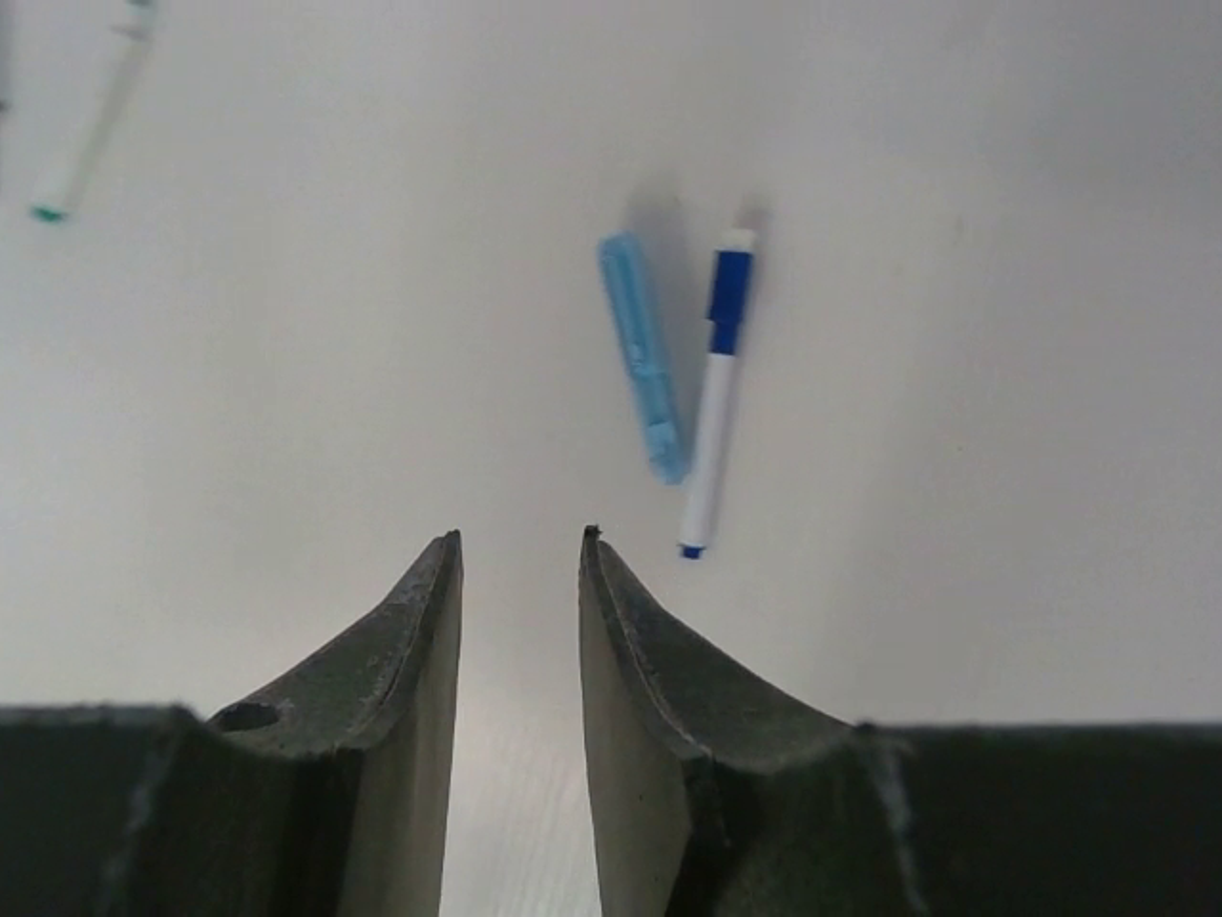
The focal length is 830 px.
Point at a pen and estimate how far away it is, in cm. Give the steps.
Pixel: (734, 256)
Opposite edges: (693, 559), (738, 229)
Span in the image = sqrt((738 - 693)^2 + (559 - 229)^2) = 333 px
True span ≈ 11.3 cm
Depth = focal length * true span / span in the image = 830 * 11.3 / 333 = 28.2 cm
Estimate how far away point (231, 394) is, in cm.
35.6
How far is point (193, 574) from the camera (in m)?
0.370
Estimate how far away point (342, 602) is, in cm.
34.4
